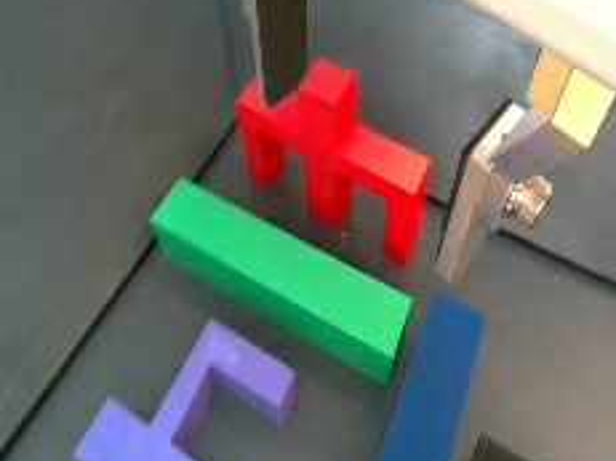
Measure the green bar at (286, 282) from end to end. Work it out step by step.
True size ~ 19.7 cm
Endpoints: (155, 213), (397, 341)
Apparent size = sqrt((397 - 155)**2 + (341 - 213)**2) = 274 px
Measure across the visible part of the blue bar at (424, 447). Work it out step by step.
True size ~ 3.5 cm
Endpoints: (388, 435), (449, 456)
Apparent size = sqrt((449 - 388)**2 + (456 - 435)**2) = 65 px
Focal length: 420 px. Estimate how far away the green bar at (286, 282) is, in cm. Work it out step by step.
Distance from the camera = focal length * true size / apparent size = 420 * 19.7 / 274 = 30.2 cm
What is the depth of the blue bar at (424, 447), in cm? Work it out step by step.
Distance from the camera = focal length * true size / apparent size = 420 * 3.5 / 65 = 22.6 cm
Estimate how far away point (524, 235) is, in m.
0.343
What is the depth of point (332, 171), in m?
0.321
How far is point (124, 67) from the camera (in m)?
0.343
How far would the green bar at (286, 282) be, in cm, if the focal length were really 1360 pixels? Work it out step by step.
Distance from the camera = focal length * true size / apparent size = 1360 * 19.7 / 274 = 97.8 cm
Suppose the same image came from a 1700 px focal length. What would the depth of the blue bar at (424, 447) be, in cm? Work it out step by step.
Distance from the camera = focal length * true size / apparent size = 1700 * 3.5 / 65 = 91.5 cm
